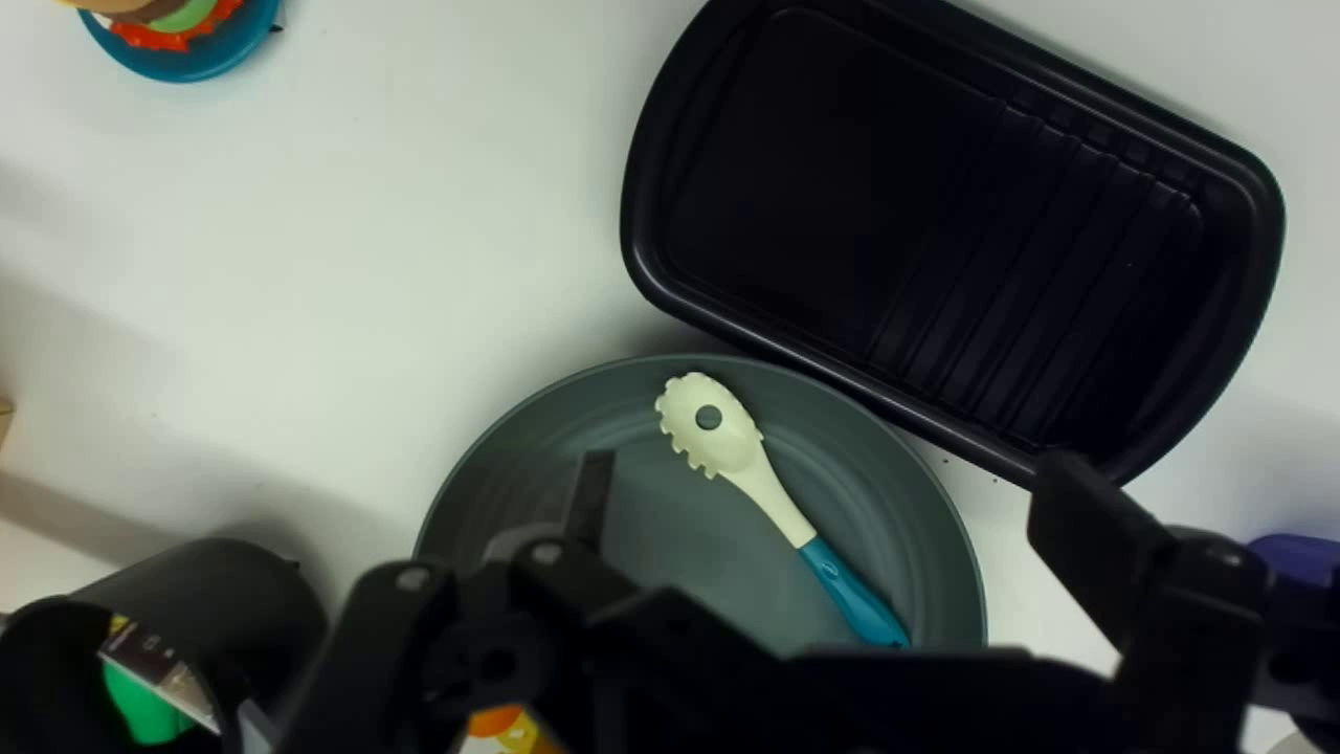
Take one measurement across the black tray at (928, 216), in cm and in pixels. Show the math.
Real size ≈ 25.7 cm
Edges: (655, 82), (1234, 368)
Apparent size = √((1234 - 655)² + (368 - 82)²) = 646 px
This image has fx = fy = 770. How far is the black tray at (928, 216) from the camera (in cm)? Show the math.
Distance from the camera = focal length · real size / apparent size = 770 · 25.7 / 646 = 30.6 cm
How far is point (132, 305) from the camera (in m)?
0.363
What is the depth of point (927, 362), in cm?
34.0
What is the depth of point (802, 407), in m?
0.326
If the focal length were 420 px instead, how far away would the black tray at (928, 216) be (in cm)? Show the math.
Distance from the camera = focal length · real size / apparent size = 420 · 25.7 / 646 = 16.7 cm
